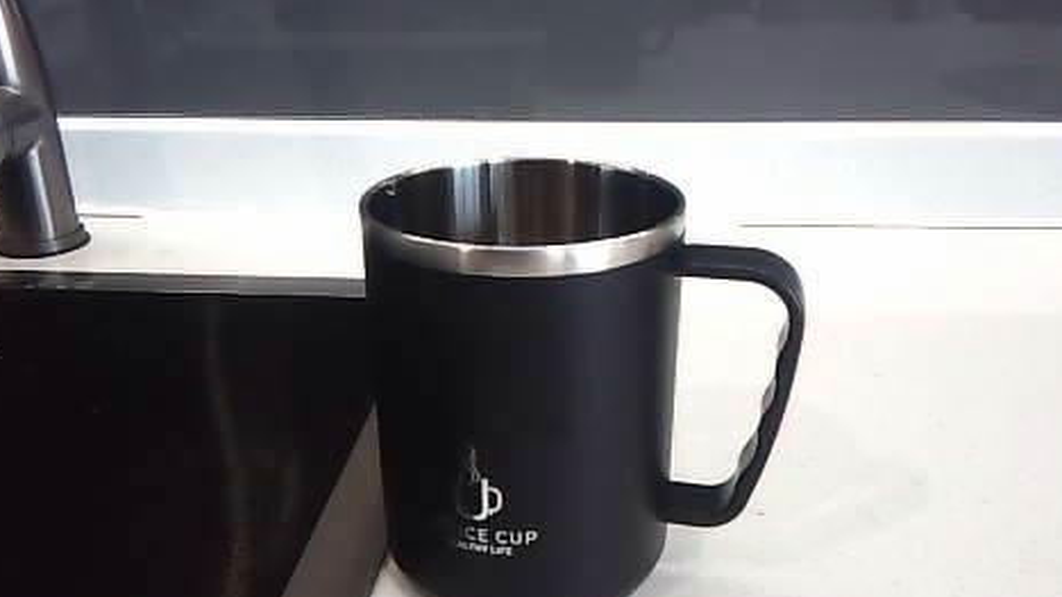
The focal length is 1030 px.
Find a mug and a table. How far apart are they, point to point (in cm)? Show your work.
Mug: at (527, 402), depth ≈ 24.2 cm
Table: at (965, 584), depth ≈ 29.6 cm
Gap in the image plane ≈ 13.6 cm
Depth gap = 29.6 − 24.2 = 5.4 cm
Total distance = √(gap in the image plane² + depth gap²) = √(13.6² + 5.4²) = 14.6 cm
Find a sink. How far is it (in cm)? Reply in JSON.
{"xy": [37, 491], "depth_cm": 54.0}
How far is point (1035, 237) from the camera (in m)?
0.58
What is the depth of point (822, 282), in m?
0.52
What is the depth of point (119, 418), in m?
0.52
